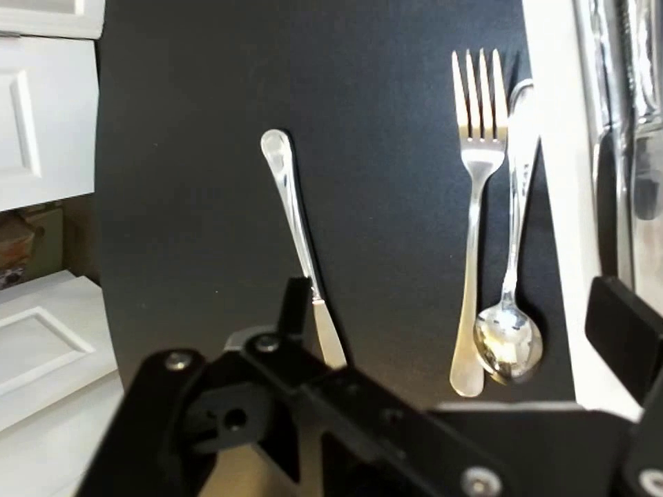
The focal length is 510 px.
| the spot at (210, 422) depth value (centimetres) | 11 |
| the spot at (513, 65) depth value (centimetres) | 24 |
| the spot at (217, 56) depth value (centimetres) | 34 |
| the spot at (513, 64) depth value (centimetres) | 24 |
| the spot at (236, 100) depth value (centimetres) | 35 |
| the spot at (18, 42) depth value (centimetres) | 136 |
